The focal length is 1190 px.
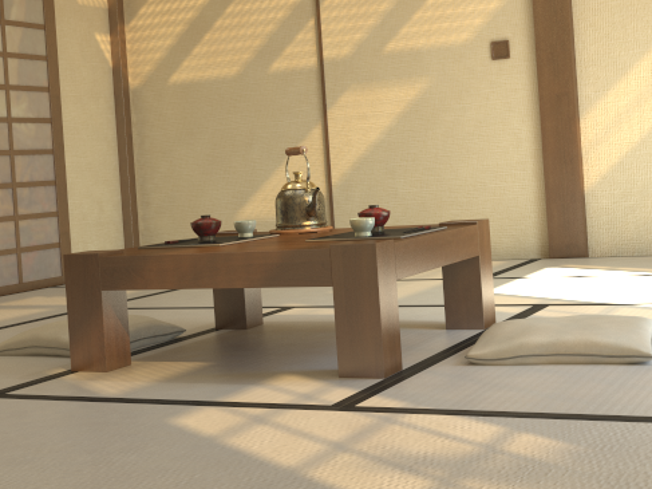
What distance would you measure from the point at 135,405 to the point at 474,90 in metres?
4.11

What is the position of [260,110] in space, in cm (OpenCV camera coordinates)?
(-40, -82, 721)

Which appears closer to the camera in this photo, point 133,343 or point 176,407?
point 176,407

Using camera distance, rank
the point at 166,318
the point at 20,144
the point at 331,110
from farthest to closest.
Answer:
the point at 331,110, the point at 20,144, the point at 166,318

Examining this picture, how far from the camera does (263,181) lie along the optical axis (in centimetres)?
724

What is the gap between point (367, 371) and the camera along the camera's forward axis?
312 cm

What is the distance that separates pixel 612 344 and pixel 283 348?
3.46ft

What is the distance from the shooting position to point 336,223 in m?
7.04

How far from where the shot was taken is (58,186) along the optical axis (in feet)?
22.3

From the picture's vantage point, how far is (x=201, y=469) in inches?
88.3

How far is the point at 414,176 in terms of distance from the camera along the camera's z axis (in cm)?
681

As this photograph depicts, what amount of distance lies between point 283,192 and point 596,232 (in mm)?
2839

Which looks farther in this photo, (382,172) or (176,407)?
(382,172)

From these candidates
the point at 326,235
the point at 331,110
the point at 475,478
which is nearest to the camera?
the point at 475,478

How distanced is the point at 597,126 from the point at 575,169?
26 centimetres

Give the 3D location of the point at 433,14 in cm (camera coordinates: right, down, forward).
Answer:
(60, -130, 669)

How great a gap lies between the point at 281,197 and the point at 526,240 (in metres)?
2.82

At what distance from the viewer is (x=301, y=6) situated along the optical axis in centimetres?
704

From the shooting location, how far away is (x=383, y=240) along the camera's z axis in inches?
125

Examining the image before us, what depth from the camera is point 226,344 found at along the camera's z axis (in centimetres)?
389

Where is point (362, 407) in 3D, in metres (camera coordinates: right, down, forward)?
(0.08, 0.37, 2.74)

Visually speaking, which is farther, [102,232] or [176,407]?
[102,232]

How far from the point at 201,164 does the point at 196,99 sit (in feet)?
1.33
